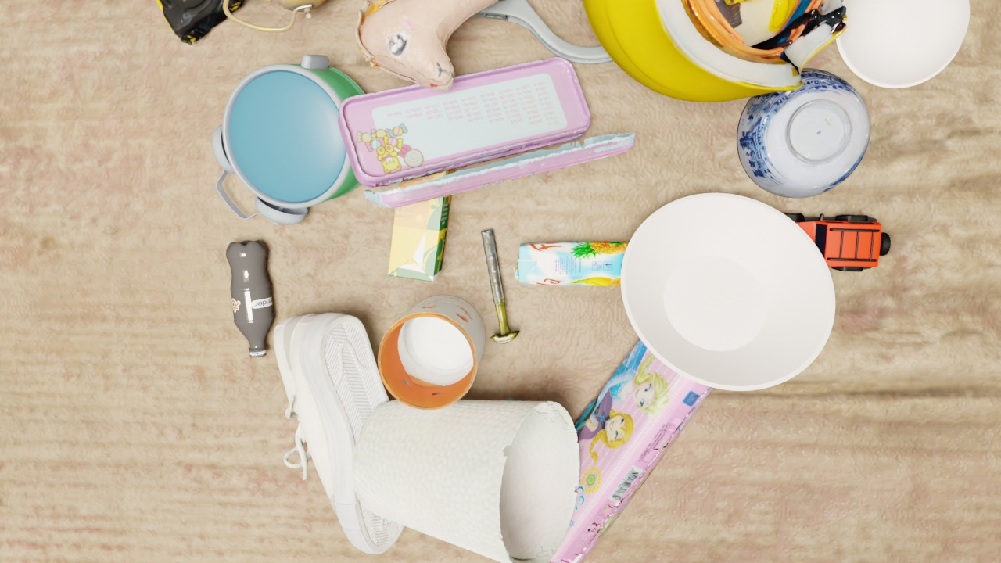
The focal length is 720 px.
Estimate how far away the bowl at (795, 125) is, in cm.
61.6
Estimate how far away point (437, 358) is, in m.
0.59
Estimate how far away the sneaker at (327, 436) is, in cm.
67.0
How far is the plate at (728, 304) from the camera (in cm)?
60.4
